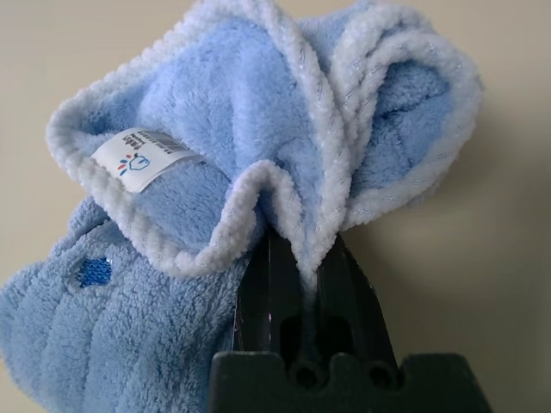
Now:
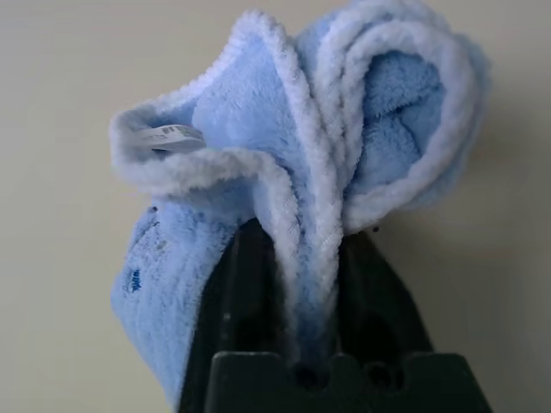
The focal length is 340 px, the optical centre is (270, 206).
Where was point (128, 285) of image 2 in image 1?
moved
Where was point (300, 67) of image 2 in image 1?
moved
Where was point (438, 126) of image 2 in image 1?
moved
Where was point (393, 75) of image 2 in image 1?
moved
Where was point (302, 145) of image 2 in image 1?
moved
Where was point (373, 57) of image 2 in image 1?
moved
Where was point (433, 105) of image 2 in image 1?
moved
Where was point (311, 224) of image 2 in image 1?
moved
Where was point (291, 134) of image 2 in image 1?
moved
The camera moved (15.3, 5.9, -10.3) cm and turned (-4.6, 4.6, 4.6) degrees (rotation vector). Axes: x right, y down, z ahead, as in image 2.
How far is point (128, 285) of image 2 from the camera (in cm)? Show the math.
Match in image 1: it moved, so can't triangulate
Estimated depth ~ 13.1 cm
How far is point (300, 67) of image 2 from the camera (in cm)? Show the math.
Match in image 1: it moved, so can't triangulate
Estimated depth ~ 9.4 cm
